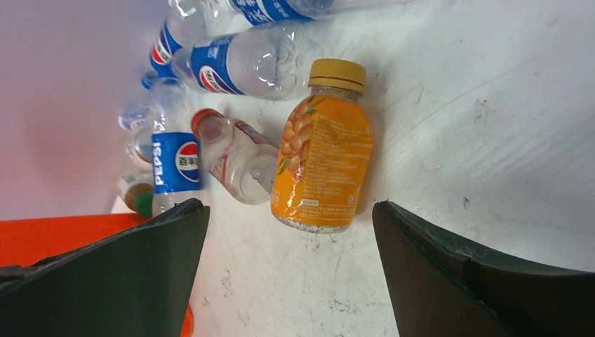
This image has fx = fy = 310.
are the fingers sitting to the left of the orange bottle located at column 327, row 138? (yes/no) yes
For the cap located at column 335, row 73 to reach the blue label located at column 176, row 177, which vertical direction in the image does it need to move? down
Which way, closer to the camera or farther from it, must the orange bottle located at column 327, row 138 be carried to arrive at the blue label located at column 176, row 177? farther
